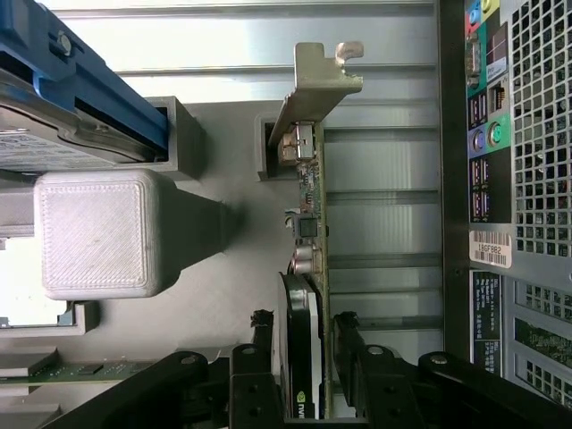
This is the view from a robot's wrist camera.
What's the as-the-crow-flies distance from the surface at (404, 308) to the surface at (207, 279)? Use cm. Approx. 12.4 centimetres.
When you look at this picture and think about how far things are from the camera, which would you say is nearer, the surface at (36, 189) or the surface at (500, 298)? The surface at (36, 189).
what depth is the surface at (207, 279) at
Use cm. Approx. 21.6 centimetres.
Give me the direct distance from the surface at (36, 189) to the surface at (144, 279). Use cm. Approx. 3.1 centimetres.
